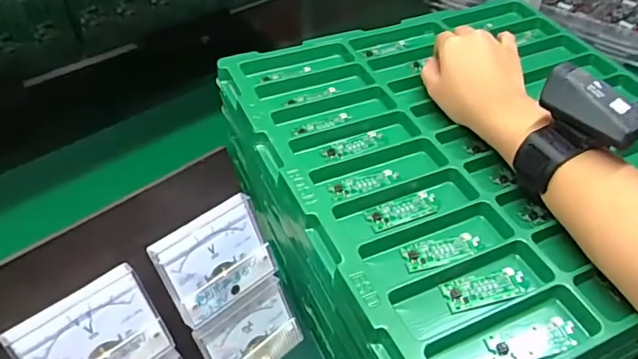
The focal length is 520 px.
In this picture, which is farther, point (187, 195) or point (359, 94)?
point (359, 94)

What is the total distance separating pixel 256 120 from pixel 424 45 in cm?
21.3

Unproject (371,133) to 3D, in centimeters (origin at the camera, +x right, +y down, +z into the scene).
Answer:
(4.8, -4.0, 46.1)

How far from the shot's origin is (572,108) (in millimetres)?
345

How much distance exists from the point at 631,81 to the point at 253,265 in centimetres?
41.1

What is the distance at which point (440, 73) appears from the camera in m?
0.46

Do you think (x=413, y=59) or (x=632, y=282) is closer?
(x=632, y=282)

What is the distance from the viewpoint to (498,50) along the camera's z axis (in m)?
0.45

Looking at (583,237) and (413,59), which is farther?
(413,59)

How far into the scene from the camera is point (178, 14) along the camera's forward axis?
31.32 inches

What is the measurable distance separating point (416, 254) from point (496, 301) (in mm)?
63

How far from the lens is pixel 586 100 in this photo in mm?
339

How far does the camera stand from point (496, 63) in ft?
1.42

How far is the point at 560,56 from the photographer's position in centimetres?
56.8

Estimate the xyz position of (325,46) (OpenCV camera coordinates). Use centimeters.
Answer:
(0.9, -13.7, 54.7)

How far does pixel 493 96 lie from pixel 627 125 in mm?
111

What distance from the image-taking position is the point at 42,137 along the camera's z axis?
2.522 ft

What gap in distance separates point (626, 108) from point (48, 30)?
674 mm

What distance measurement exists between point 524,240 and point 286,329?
0.578 ft

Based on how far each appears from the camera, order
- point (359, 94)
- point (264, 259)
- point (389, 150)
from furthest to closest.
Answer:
1. point (359, 94)
2. point (389, 150)
3. point (264, 259)

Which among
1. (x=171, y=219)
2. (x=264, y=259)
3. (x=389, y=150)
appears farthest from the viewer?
(x=389, y=150)

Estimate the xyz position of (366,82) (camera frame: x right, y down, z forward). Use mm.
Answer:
(48, -94, 509)

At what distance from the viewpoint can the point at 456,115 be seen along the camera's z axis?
445 mm
